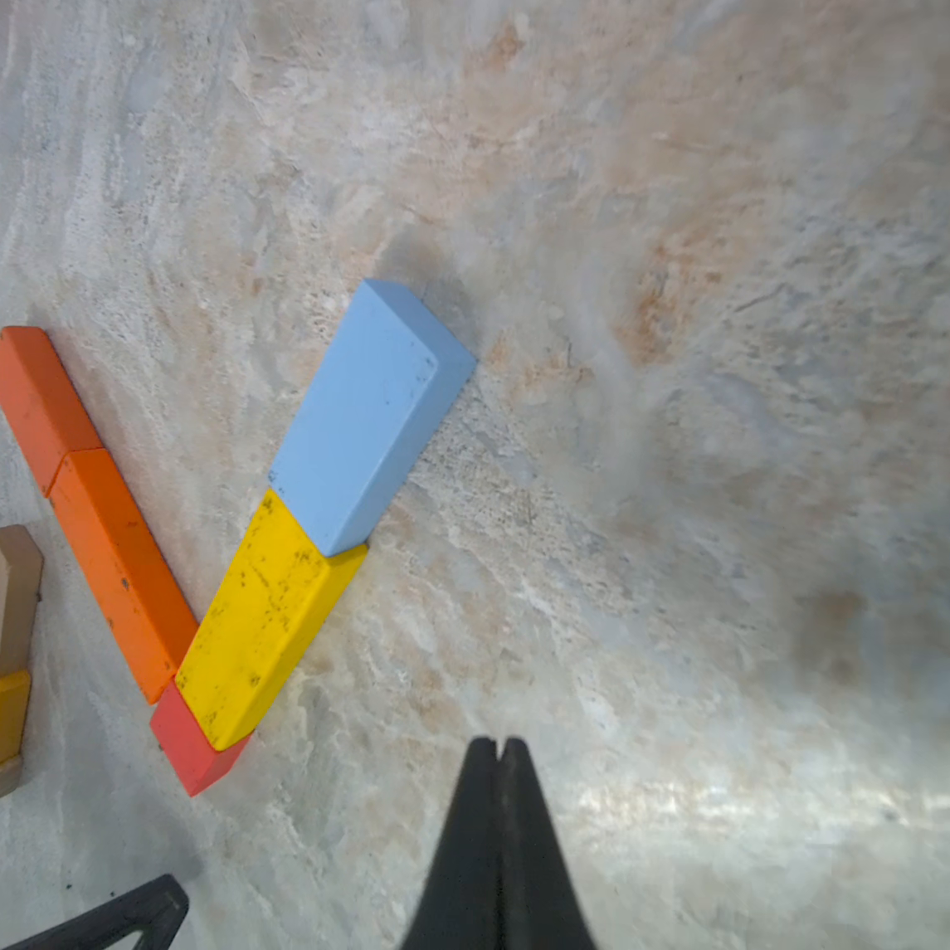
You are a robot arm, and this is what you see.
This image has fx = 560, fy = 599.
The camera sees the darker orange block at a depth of 21.5cm.
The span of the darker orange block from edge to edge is 3.1cm.
